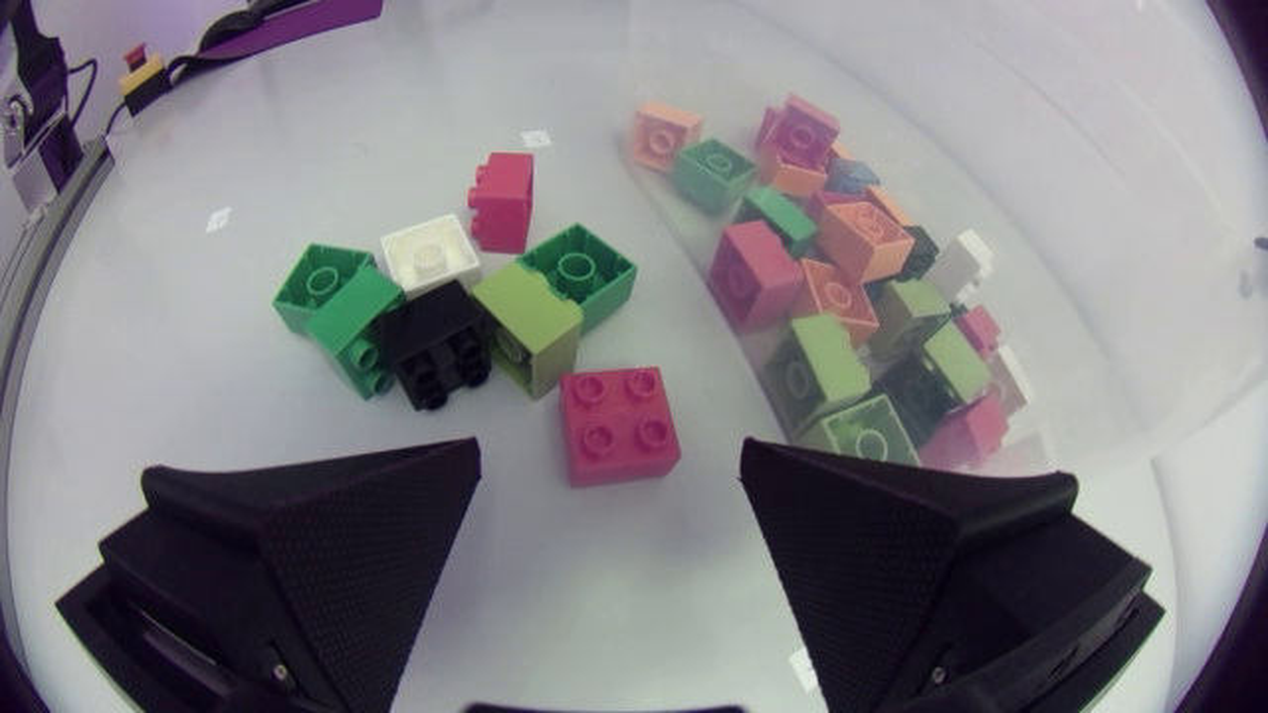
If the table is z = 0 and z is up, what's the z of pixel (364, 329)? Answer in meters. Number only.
0.031

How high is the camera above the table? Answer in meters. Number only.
0.140

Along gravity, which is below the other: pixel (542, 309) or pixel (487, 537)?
pixel (487, 537)

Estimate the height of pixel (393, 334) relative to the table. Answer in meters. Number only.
0.031

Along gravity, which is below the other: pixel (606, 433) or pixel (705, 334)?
pixel (705, 334)

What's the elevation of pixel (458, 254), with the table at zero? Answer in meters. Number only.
0.020

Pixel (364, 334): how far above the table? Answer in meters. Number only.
0.029

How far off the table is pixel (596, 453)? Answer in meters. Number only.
0.023

